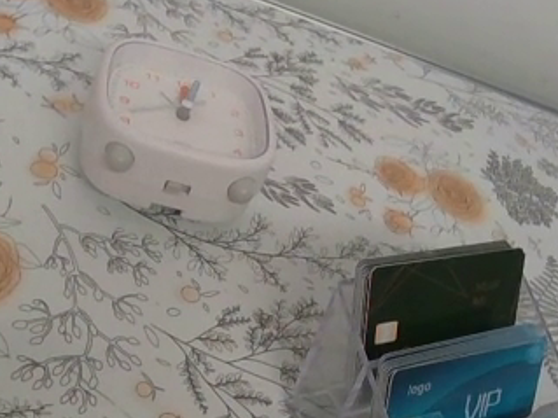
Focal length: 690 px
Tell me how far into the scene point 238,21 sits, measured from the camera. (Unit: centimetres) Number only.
47.1
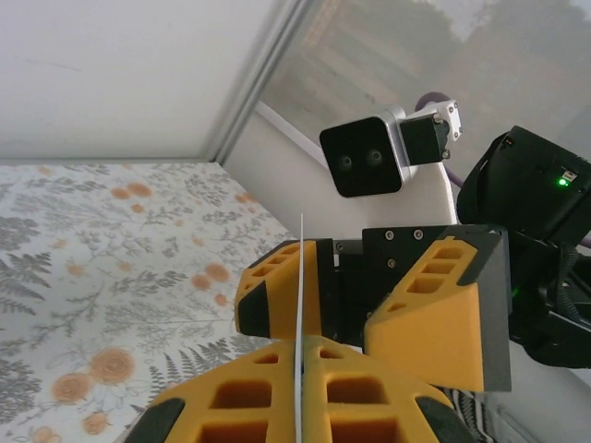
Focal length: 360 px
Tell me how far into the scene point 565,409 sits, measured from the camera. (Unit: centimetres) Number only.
66.7
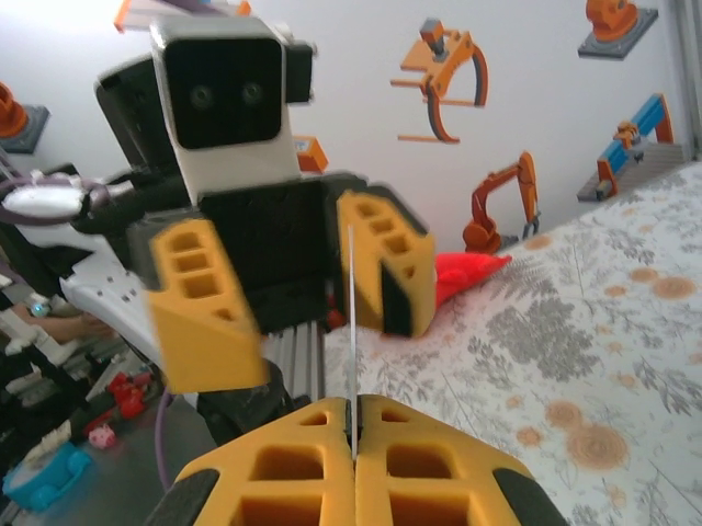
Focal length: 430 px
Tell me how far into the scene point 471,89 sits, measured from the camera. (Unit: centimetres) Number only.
67.5
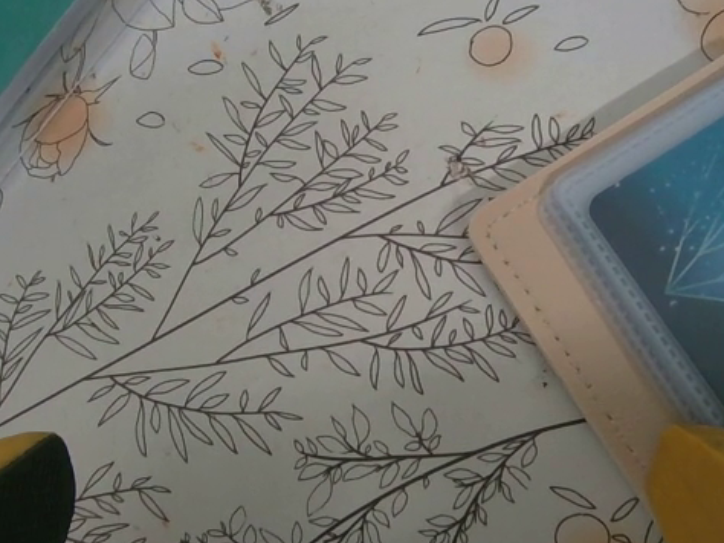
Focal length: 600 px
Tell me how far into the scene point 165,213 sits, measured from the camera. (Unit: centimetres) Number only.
11.9
